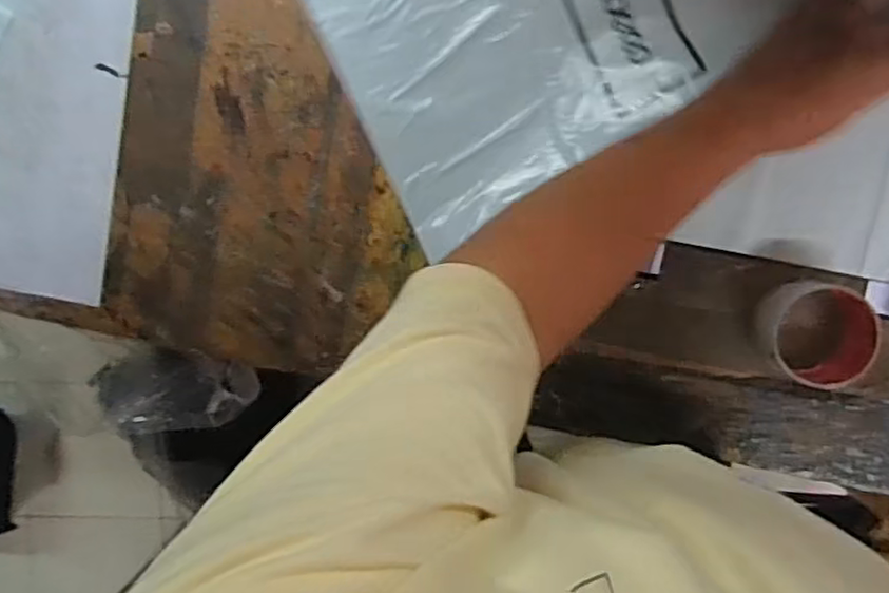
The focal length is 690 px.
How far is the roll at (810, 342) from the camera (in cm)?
55.9
